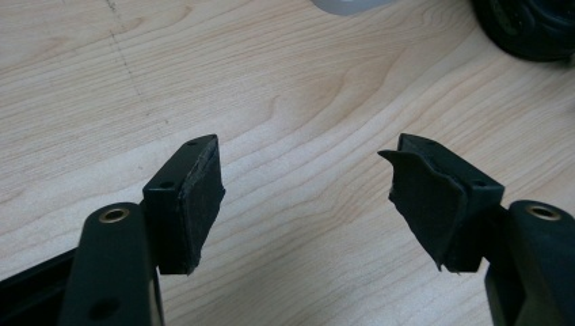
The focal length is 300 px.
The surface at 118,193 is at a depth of 14.0 centimeters.
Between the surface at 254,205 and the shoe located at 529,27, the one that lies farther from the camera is the shoe located at 529,27.
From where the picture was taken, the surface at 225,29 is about 20.0 centimeters away.
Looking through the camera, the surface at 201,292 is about 12.6 centimeters away.
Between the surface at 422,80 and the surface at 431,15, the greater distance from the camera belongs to the surface at 431,15.
